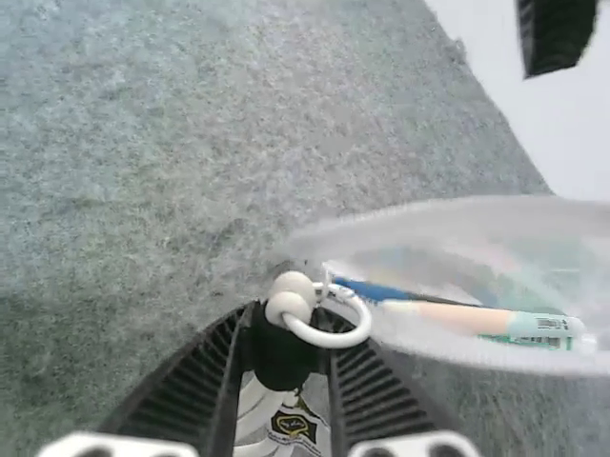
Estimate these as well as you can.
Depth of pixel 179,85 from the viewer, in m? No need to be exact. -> 0.33 meters
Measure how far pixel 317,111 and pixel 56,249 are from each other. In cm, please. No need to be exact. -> 23 centimeters
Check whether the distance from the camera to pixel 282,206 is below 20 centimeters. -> no
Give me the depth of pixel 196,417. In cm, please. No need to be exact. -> 8 centimeters
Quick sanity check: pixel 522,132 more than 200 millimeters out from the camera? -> yes
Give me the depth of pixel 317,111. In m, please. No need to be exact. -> 0.38 meters
